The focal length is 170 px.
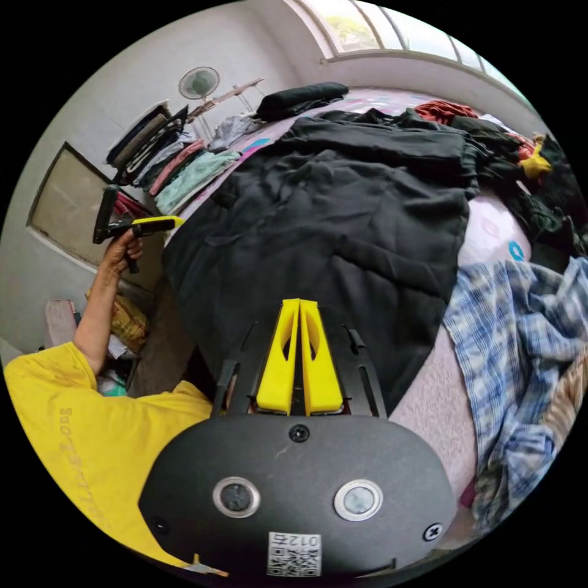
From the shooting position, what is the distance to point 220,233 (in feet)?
0.967

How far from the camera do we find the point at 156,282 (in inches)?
80.56

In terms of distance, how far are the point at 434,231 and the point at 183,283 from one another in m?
0.417

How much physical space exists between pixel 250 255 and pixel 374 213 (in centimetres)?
18.8

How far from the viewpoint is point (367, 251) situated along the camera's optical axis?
0.189m

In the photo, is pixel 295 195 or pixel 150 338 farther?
pixel 150 338

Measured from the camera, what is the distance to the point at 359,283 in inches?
7.20

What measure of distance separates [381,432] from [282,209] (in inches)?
11.96

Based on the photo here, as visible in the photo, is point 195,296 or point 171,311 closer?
point 195,296

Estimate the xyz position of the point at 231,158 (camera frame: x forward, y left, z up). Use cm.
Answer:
(54.5, 26.4, 58.4)

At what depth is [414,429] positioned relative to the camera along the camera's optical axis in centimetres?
12.8

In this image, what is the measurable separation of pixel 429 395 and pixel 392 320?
10.2cm

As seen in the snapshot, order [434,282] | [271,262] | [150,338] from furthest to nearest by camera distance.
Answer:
[150,338] > [271,262] > [434,282]

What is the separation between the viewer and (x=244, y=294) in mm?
232

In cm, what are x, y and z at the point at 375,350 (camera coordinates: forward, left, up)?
(15.2, -7.7, -4.9)

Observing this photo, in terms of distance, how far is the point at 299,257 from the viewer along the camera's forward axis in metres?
0.224

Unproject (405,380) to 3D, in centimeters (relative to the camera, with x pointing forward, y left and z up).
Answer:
(13.1, -10.3, -7.6)

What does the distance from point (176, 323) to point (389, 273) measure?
203.8cm

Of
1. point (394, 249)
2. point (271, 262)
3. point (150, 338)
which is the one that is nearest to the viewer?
point (394, 249)

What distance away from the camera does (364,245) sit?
0.193 metres

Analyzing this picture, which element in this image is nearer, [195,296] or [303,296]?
[303,296]

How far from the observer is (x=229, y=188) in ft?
1.167

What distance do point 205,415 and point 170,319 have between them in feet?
6.164
